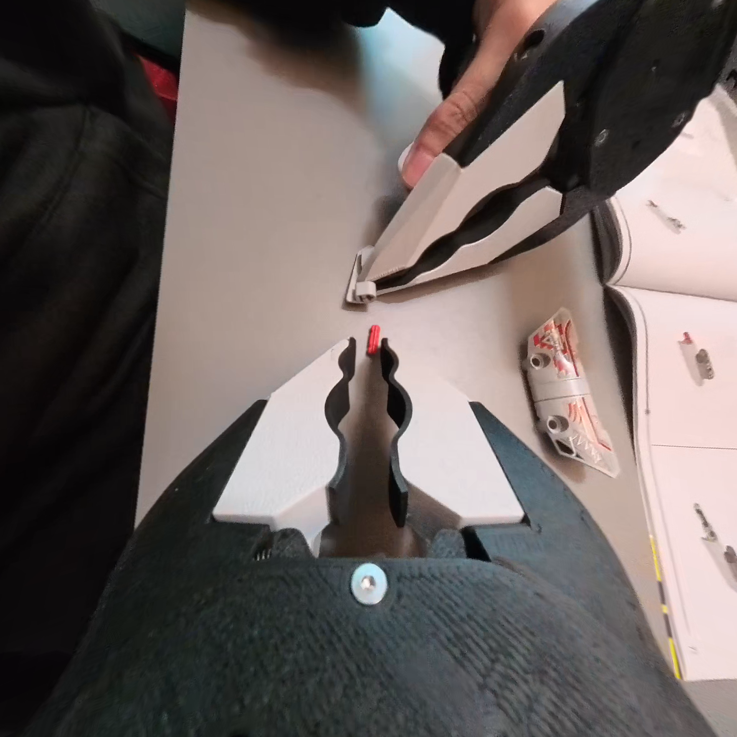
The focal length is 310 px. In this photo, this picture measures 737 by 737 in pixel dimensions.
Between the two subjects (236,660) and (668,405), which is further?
(668,405)

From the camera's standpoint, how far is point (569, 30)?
9.6 cm

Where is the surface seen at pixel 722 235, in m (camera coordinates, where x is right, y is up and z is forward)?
(0.218, 0.082, 0.190)

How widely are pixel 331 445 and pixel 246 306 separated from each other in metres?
0.10

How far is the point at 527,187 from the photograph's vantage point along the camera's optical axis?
14.0cm

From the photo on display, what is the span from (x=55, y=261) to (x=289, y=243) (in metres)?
0.11

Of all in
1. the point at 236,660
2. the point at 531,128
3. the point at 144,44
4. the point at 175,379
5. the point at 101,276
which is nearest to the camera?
the point at 236,660

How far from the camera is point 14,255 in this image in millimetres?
137

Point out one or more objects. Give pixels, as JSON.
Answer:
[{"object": "short red lego pin", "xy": [374, 339]}]

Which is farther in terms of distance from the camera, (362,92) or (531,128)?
(362,92)

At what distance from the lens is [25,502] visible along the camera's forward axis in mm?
157

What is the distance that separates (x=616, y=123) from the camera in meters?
0.12

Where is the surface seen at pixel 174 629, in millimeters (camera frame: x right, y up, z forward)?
(-28, -38, 45)

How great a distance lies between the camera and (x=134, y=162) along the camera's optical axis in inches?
6.91

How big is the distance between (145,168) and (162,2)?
0.19 m

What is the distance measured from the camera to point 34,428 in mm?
154

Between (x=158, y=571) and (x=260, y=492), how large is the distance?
0.068 ft

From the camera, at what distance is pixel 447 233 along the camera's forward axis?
13.9cm
